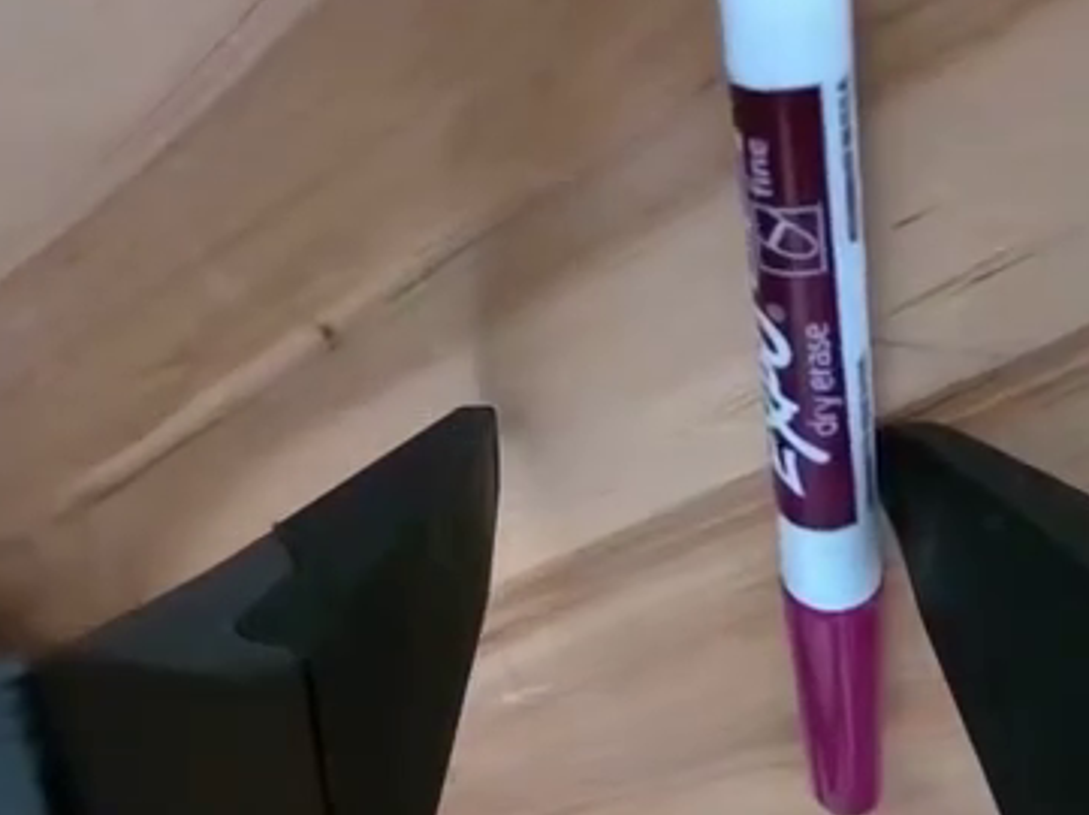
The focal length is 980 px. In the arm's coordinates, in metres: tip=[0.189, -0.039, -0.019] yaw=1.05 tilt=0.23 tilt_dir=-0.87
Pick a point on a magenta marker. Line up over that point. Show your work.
Magenta marker: pixel (822, 285)
Going straight down, the gripper lands at: (721, 463)
Error right in the picture ≈ 0.007 m
Error up in the picture ≈ 0.033 m
Picture right, in the arm's axes = (cos(yaw), sin(yaw)) = (cos(1.05), sin(1.05)) = (0.498, 0.867)
Picture up, in the arm's axes = (-sin(yaw), cos(yaw)) = (-0.867, 0.498)
Move = error right * picture right + error up * picture up = 0.007 * (0.498, 0.867) + 0.033 * (-0.867, 0.498) = (-0.025, 0.023) m
Target = tip + move = (0.189, -0.039) + (-0.025, 0.023) = (0.164, -0.016) m
Length of the move = sqrt((-0.025)^2 + 0.023^2) = 0.034 m
Lined up already (within 0.02 m)? 0.034 >= 0.02, so no
